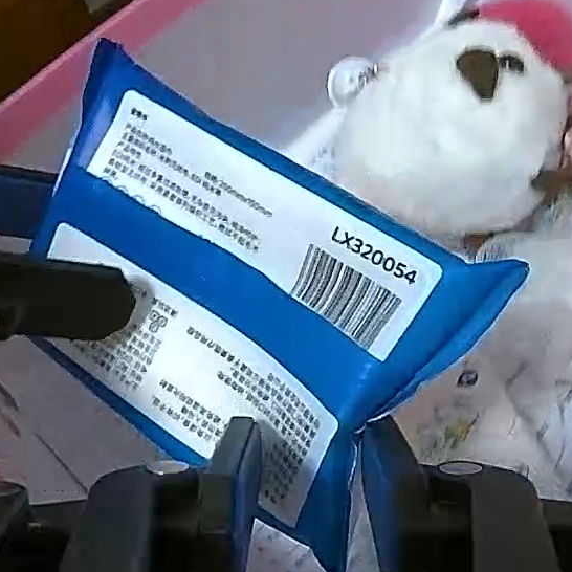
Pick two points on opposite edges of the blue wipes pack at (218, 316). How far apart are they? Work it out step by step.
Real span ≈ 6.9 cm
Endpoints: (148, 436), (306, 170)
Span in the image = √((306 - 148)² + (436 - 170)²) = 309 px
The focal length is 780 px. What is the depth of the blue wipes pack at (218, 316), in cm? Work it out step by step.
Depth = focal length · real span / span in the image = 780 · 6.9 / 309 = 17.4 cm
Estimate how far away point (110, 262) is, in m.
0.178
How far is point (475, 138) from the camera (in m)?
0.238
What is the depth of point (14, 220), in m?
0.191
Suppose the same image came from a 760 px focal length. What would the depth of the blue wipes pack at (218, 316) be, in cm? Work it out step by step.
Depth = focal length · real span / span in the image = 760 · 6.9 / 309 = 17.0 cm
